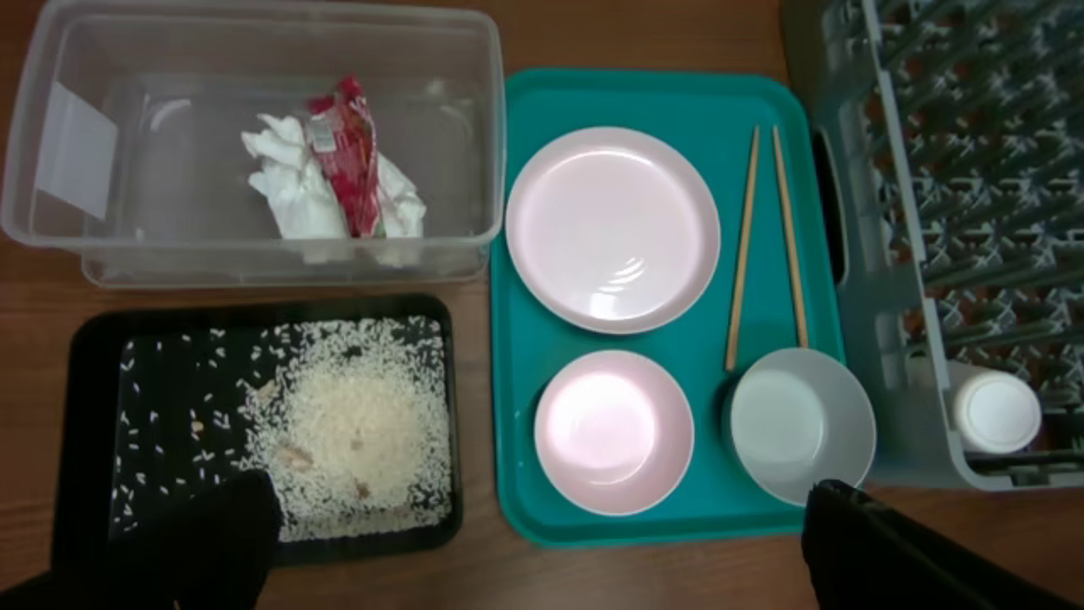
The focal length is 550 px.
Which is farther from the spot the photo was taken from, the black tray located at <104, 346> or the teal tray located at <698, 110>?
Farther: the teal tray
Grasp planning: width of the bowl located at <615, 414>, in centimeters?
Looks like 12.0 cm.
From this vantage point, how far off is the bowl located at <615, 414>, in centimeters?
45.1 cm from the camera.
